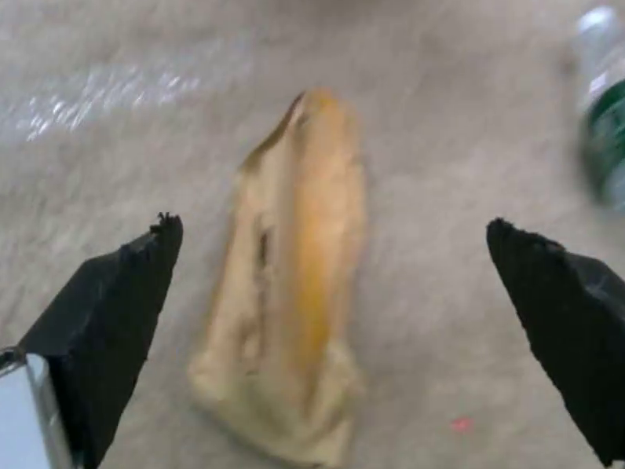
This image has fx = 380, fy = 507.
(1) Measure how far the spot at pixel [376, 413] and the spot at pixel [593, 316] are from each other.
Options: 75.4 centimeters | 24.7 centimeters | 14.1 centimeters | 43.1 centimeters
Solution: 14.1 centimeters
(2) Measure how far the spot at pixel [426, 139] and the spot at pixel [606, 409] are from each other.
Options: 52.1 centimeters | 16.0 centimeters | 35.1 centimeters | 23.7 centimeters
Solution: 23.7 centimeters
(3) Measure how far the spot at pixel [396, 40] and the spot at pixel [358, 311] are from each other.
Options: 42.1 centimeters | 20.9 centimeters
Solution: 20.9 centimeters
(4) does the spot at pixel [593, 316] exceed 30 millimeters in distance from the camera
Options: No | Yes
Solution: Yes
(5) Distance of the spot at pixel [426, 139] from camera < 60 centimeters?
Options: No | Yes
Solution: Yes
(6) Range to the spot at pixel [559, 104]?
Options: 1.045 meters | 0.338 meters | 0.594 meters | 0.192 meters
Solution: 0.338 meters
